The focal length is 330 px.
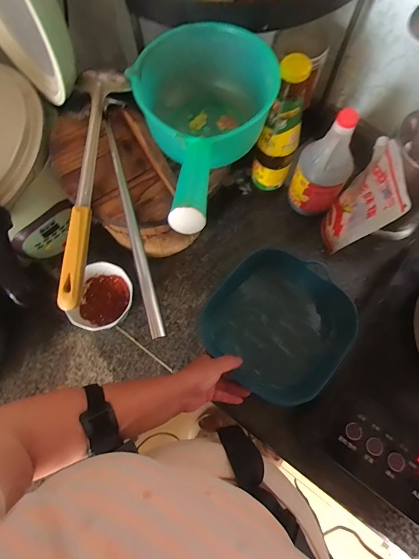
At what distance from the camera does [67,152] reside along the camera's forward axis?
1.526ft

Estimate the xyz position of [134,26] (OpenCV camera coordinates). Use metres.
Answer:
(-0.108, -0.366, 0.479)

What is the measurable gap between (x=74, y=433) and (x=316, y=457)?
371mm

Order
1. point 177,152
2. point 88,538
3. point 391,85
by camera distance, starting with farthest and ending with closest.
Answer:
point 391,85 → point 177,152 → point 88,538

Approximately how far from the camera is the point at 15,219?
0.482 meters

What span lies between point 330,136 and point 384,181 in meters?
0.107

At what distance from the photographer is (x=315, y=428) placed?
1.745 feet

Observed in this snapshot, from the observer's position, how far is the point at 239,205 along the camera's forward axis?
26.45 inches

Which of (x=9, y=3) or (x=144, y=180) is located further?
(x=9, y=3)

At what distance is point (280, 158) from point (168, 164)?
0.237 meters

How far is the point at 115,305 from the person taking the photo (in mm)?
601

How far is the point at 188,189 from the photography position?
0.326 meters

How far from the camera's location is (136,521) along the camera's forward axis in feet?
0.670

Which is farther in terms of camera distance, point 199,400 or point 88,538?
point 199,400

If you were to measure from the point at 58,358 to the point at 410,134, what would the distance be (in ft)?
2.263

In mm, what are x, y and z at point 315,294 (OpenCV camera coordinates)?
(177, 24, 552)

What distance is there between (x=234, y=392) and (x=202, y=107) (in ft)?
1.385

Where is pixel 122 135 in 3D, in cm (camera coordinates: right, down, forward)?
(-12.3, -20.4, 46.9)

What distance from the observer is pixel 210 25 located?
388 mm

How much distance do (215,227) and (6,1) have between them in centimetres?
46.9

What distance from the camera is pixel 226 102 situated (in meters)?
0.466

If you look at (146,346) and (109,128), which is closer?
(109,128)

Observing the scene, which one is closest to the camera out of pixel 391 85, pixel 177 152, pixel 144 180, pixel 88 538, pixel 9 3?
pixel 88 538
